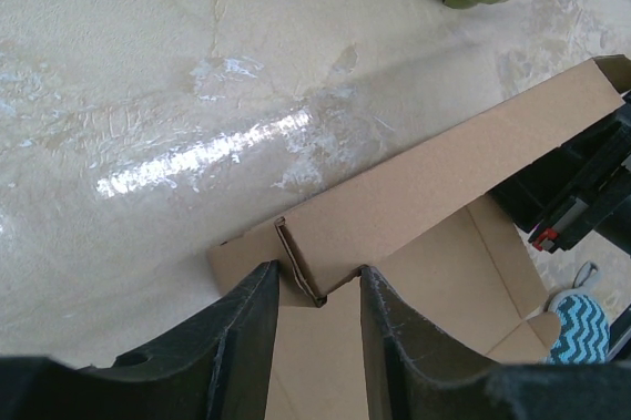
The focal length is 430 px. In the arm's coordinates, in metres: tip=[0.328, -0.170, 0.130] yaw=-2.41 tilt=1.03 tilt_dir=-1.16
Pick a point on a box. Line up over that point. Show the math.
Box: pixel (413, 218)
Where the gripper would land: (318, 272)
Gap right in the picture ≈ 0.032 m
Gap up in the picture ≈ 0.018 m
Picture right, in the arm's axes = (cos(yaw), sin(yaw)) = (cos(-2.41), sin(-2.41)) = (-0.744, -0.668)
Picture up, in the arm's axes = (-sin(yaw), cos(yaw)) = (0.668, -0.744)
Move = gap right * picture right + gap up * picture up = 0.032 * (-0.744, -0.668) + 0.018 * (0.668, -0.744) = (-0.012, -0.035) m
New position = tip + move = (0.328, -0.170) + (-0.012, -0.035) = (0.316, -0.205) m
Distance to move = sqrt((-0.012)^2 + (-0.035)^2) = 0.037 m
Lined up to begin with (within 0.02 m)? 0.037 >= 0.02, so no
